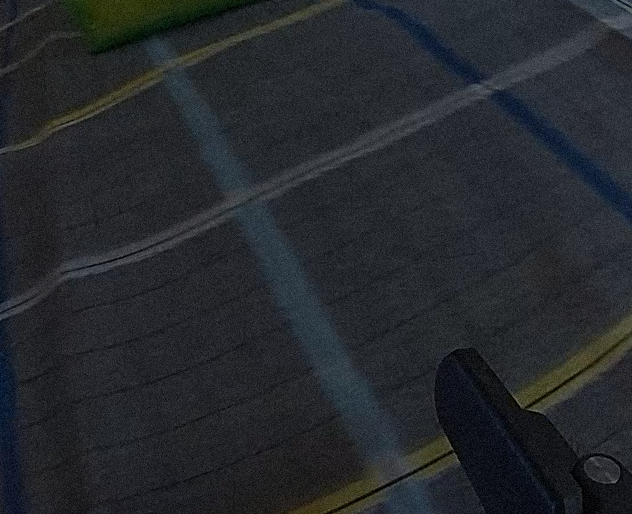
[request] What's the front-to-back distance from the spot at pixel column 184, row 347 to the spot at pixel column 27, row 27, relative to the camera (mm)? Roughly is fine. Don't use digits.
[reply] one hundred ninety-seven millimetres
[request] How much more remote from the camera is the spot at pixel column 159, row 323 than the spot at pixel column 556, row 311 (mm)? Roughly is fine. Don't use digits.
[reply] twenty-six millimetres
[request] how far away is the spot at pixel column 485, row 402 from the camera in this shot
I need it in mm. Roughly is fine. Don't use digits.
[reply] ninety-three millimetres
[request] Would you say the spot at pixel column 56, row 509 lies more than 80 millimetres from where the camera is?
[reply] yes
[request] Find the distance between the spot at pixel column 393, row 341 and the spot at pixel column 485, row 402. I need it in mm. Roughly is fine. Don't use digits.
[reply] sixty millimetres
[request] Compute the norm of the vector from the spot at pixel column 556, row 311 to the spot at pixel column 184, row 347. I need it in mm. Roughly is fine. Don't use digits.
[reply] one hundred nine millimetres
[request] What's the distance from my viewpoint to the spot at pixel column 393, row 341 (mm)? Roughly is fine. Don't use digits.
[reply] one hundred fifty-two millimetres
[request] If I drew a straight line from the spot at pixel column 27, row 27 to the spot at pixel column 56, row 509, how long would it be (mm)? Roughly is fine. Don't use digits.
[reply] three hundred seventy millimetres
